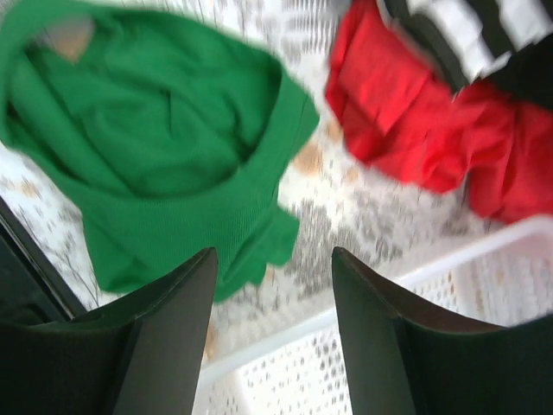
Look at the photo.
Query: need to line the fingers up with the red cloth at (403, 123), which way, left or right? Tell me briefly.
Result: Right.
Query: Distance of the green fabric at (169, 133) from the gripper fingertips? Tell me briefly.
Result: Roughly 148mm.
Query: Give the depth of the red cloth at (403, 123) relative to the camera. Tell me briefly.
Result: Roughly 284mm.
